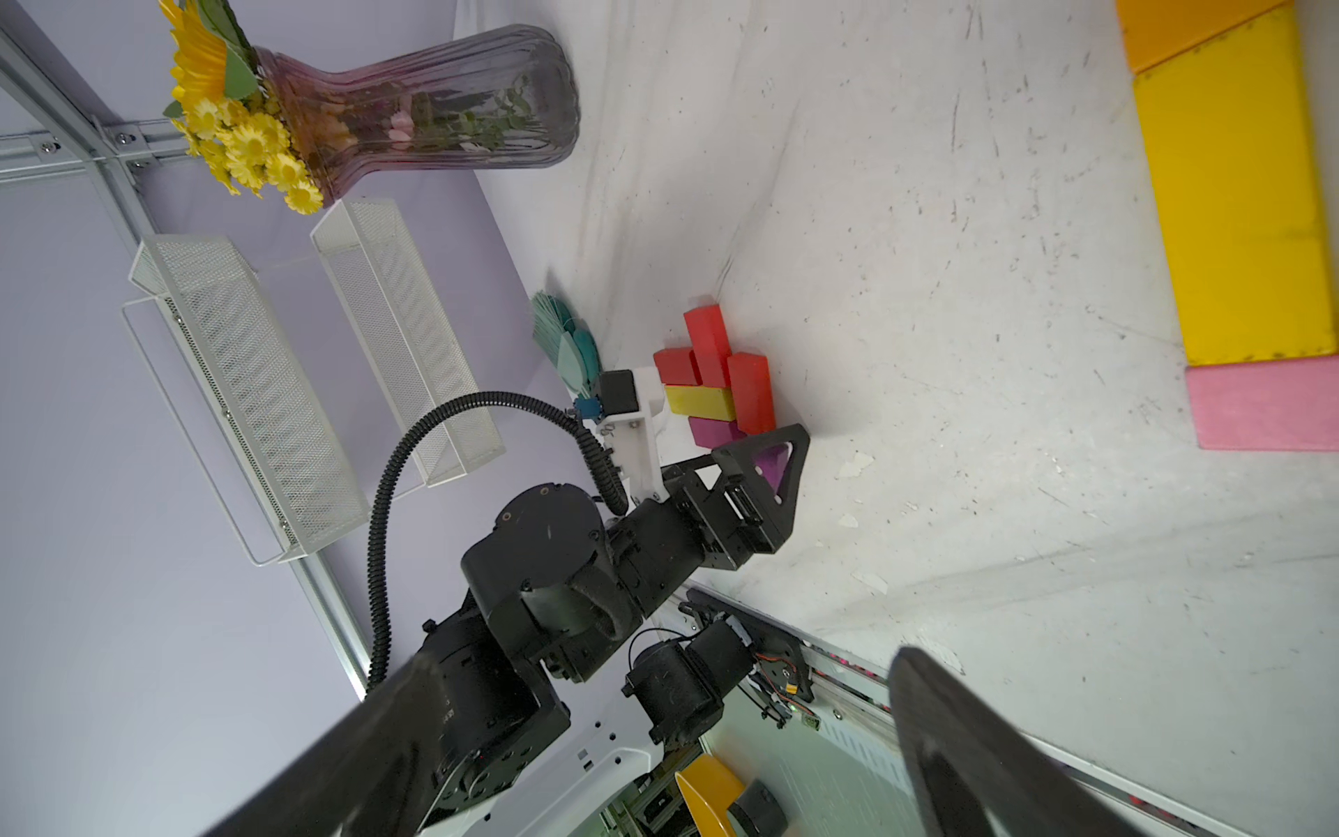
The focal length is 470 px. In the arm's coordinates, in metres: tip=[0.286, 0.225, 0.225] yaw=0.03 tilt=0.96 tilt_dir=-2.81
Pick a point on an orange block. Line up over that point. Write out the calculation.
Orange block: at (1164, 27)
Going straight down, the gripper lands at: (1088, 334)
Error right in the picture: about -0.021 m, after correcting for the viewing angle (in raw pixels, the point is right of the landing spot)
Error up in the picture: about 0.092 m
Picture right, in the arm's axes = (cos(yaw), sin(yaw)) = (cos(0.03), sin(0.03)) = (1.000, 0.030)
Picture up, in the arm's axes = (-sin(yaw), cos(yaw)) = (-0.030, 1.000)
Move = error right * picture right + error up * picture up = -0.021 * (1.000, 0.030) + 0.092 * (-0.030, 1.000) = (-0.024, 0.091) m
Goal = tip + move = (0.286, 0.225) + (-0.024, 0.091) = (0.262, 0.316) m
Distance to move = sqrt((-0.024)^2 + 0.091^2) = 0.094 m
Lined up already (within 0.02 m)? 0.094 >= 0.02, so no
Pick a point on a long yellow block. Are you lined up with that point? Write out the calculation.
Long yellow block: at (704, 402)
Going straight down, the gripper lands at: (1088, 334)
Error right in the picture: about -0.203 m
Error up in the picture: about -0.161 m
Picture right, in the arm's axes = (cos(yaw), sin(yaw)) = (cos(0.03), sin(0.03)) = (1.000, 0.030)
Picture up, in the arm's axes = (-sin(yaw), cos(yaw)) = (-0.030, 1.000)
Move = error right * picture right + error up * picture up = -0.203 * (1.000, 0.030) + (-0.161) * (-0.030, 1.000) = (-0.198, -0.167) m
Goal = tip + move = (0.286, 0.225) + (-0.198, -0.167) = (0.088, 0.058) m
Distance to move = sqrt((-0.198)^2 + (-0.167)^2) = 0.259 m
Lined up (within 0.02 m)? 0.259 >= 0.02, so no
